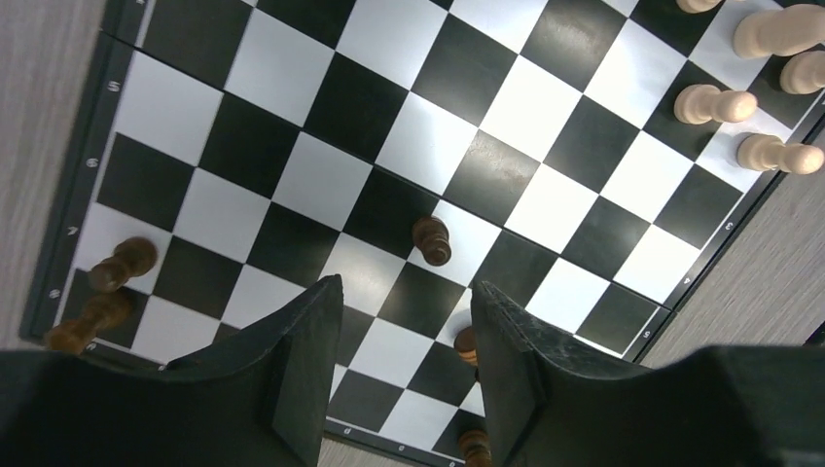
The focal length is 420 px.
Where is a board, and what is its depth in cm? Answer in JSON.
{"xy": [296, 124], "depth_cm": 16.6}
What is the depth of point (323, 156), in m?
0.17
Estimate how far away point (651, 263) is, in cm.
20.1
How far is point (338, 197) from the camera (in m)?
0.18
